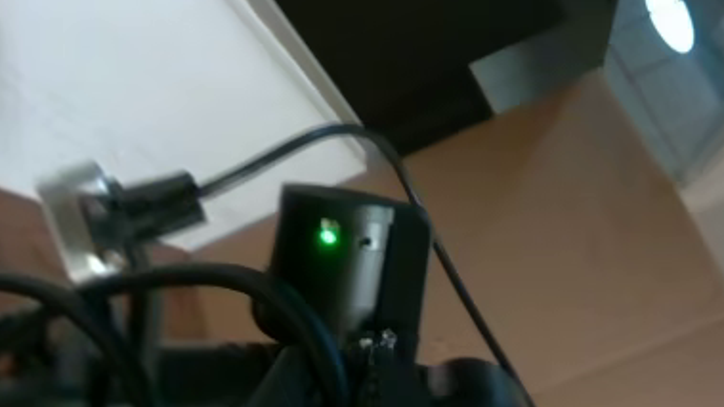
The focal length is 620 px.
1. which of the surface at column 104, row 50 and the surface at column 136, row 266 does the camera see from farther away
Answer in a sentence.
As for the surface at column 104, row 50 and the surface at column 136, row 266, the farther away is the surface at column 104, row 50.
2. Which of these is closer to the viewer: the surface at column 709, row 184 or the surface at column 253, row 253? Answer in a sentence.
The nearer to the camera, of the surface at column 709, row 184 and the surface at column 253, row 253, is the surface at column 253, row 253.
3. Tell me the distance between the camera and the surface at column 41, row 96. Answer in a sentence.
The camera sees the surface at column 41, row 96 at a depth of 22.9in.
